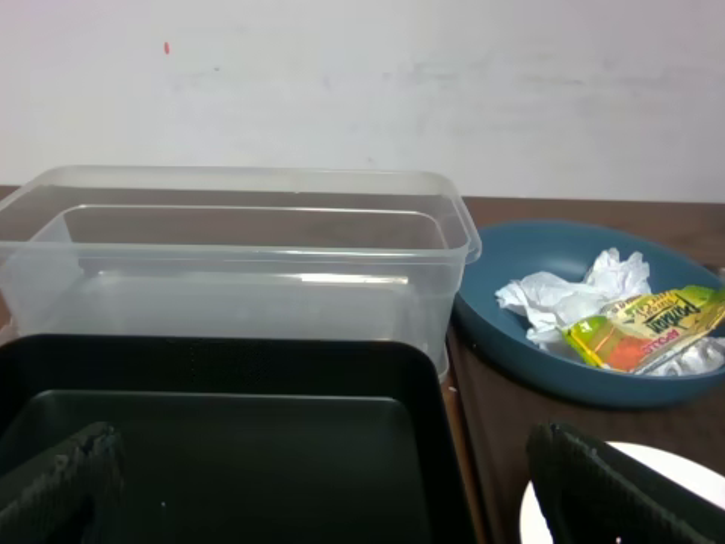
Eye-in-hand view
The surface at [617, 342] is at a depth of 13 inches.
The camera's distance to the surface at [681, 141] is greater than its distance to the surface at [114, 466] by 20 inches.
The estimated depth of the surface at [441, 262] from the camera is 11 inches.
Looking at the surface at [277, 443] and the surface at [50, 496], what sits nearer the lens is the surface at [50, 496].
